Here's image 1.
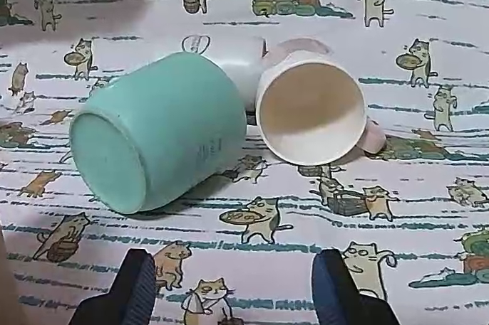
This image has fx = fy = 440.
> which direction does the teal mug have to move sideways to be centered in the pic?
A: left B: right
B
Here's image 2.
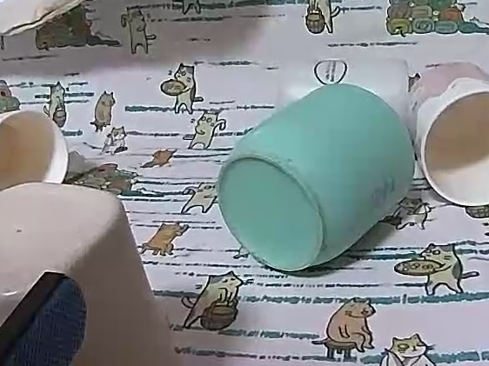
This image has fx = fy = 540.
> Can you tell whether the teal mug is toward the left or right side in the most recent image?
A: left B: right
B
